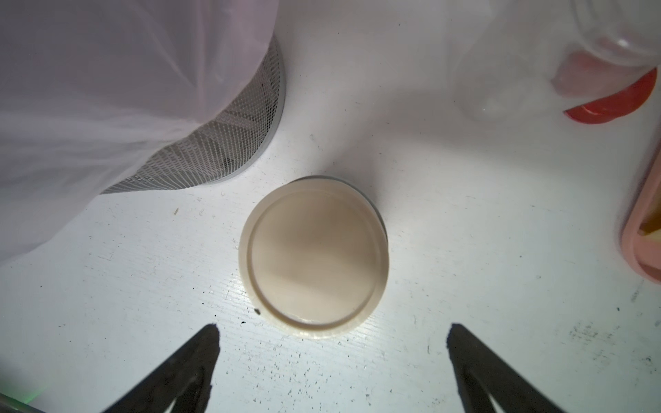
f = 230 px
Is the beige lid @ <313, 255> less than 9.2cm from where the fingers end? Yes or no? yes
